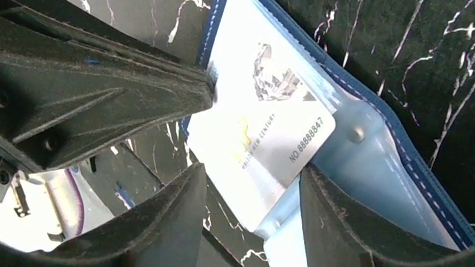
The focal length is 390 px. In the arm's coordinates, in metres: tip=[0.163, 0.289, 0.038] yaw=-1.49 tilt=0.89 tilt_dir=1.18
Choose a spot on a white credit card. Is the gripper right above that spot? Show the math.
White credit card: pixel (265, 126)
Spot straight below the gripper: (270, 163)
Error right in the picture: about -0.003 m
Error up in the picture: about 0.015 m
Picture right, in the arm's axes = (cos(yaw), sin(yaw)) = (cos(-1.49), sin(-1.49)) = (0.081, -0.997)
Picture up, in the arm's axes = (-sin(yaw), cos(yaw)) = (0.997, 0.081)
Move = error right * picture right + error up * picture up = -0.003 * (0.081, -0.997) + 0.015 * (0.997, 0.081) = (0.015, 0.004) m
Target = tip + move = (0.163, 0.289) + (0.015, 0.004) = (0.178, 0.293) m
Length of the move = sqrt(0.015^2 + 0.004^2) = 0.016 m
Lined up (within 0.02 m)? 0.016 < 0.02, so yes
